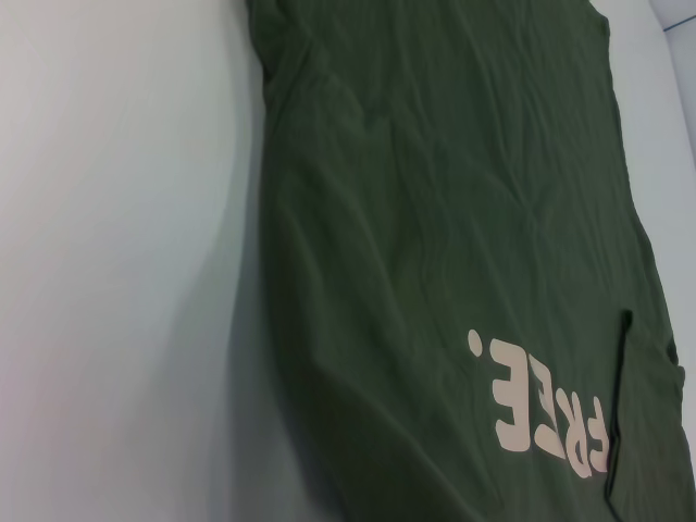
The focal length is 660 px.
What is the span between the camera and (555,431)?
36.3 cm

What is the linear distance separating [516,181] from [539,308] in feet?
0.268

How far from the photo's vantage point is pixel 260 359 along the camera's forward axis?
20.8 cm

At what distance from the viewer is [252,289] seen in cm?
21.3

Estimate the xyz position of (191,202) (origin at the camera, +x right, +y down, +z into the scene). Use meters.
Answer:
(-0.046, -0.019, 0.203)

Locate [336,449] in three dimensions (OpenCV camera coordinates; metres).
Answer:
(-0.001, 0.060, 0.214)

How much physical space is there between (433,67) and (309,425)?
0.228 meters

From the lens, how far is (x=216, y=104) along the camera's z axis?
0.734ft

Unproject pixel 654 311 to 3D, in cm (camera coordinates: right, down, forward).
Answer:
(26.4, 3.9, 56.5)

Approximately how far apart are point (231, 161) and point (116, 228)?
5.4 cm

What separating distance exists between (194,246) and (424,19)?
9.24 inches

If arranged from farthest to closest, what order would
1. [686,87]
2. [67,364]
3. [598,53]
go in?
[686,87]
[598,53]
[67,364]

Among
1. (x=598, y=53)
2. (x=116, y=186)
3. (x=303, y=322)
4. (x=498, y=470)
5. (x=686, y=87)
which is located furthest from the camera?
(x=686, y=87)

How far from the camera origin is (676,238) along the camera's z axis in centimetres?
77.1

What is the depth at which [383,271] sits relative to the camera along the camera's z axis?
256mm

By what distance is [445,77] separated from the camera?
0.372 metres

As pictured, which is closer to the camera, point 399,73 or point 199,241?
point 199,241

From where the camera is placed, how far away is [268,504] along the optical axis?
7.68 inches

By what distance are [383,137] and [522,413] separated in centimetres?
15.9

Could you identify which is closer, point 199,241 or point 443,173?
point 199,241

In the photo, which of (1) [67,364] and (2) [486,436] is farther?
(2) [486,436]

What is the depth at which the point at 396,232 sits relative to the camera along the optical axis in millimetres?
283

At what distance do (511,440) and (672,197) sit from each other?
614mm
